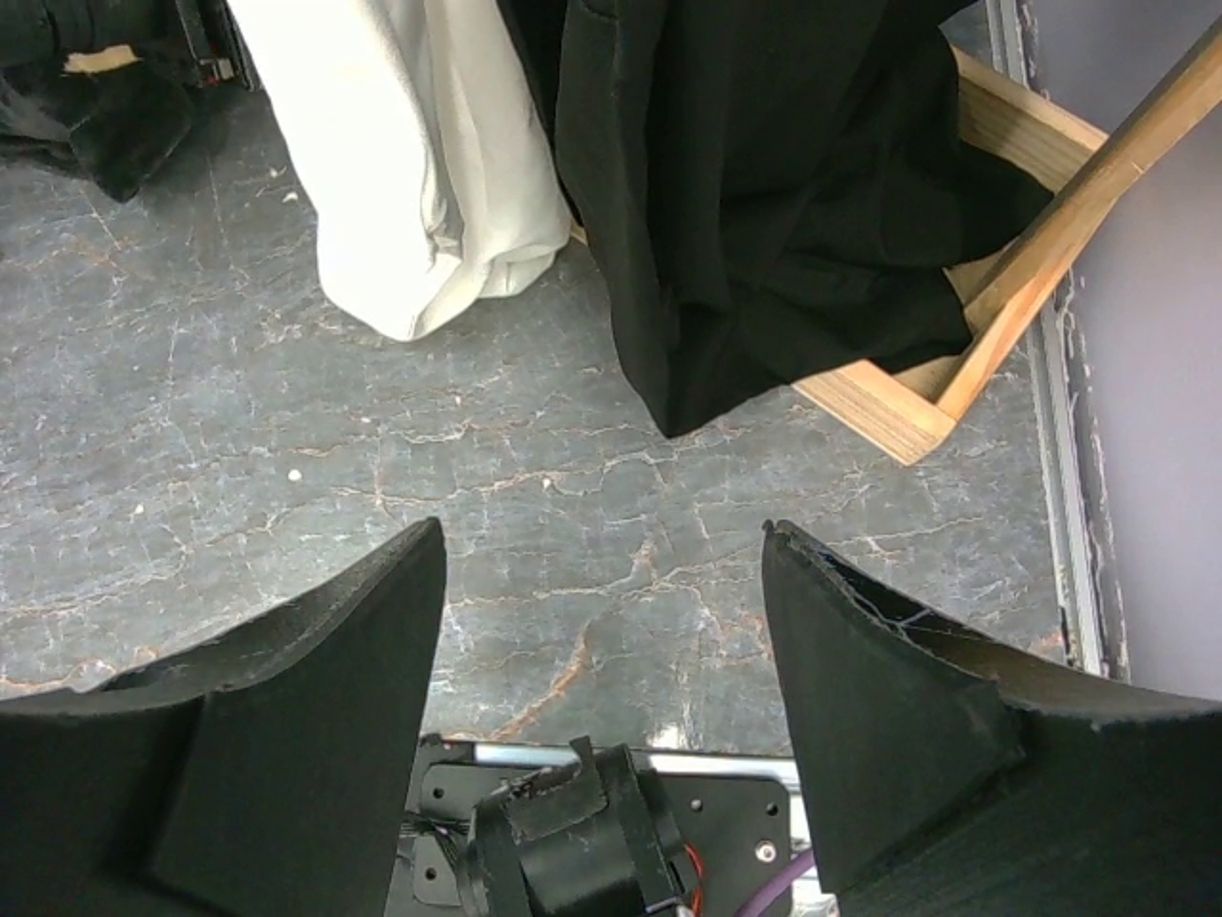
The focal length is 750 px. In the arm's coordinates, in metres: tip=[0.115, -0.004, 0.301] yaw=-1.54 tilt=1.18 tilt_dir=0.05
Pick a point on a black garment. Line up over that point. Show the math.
Black garment: at (863, 191)
Going straight down, the gripper lands at: (625, 637)
Error right in the picture ≈ 0.146 m
Error up in the picture ≈ 0.256 m
Picture right, in the arm's axes = (cos(yaw), sin(yaw)) = (cos(-1.54), sin(-1.54)) = (0.031, -1.000)
Picture up, in the arm's axes = (-sin(yaw), cos(yaw)) = (1.000, 0.031)
Move = error right * picture right + error up * picture up = 0.146 * (0.031, -1.000) + 0.256 * (1.000, 0.031) = (0.261, -0.138) m
Goal = tip + move = (0.115, -0.004) + (0.261, -0.138) = (0.376, -0.142) m
Length of the move = sqrt(0.261^2 + (-0.138)^2) = 0.295 m
Already lined up (within 0.02 m)? 0.295 >= 0.02, so no
